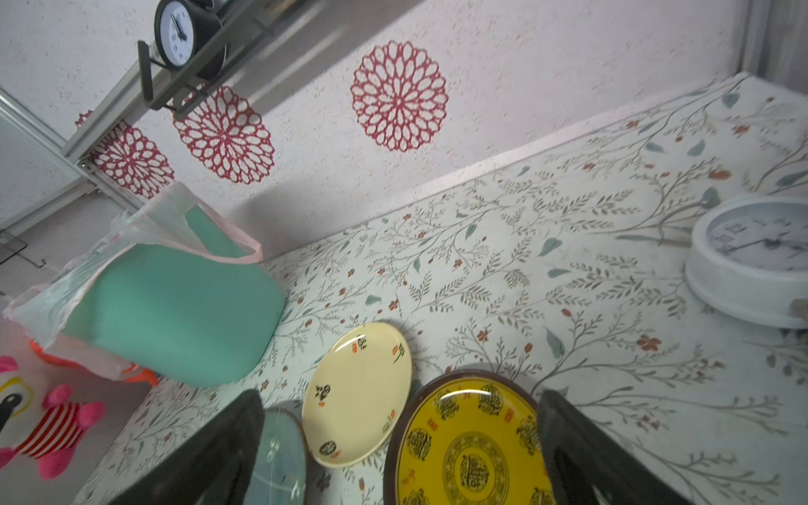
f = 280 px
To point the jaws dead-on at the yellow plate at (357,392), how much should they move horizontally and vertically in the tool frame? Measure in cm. Go 5.4 centimeters to the left and 21.2 centimeters down.
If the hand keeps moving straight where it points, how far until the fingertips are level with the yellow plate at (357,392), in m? About 0.171 meters.
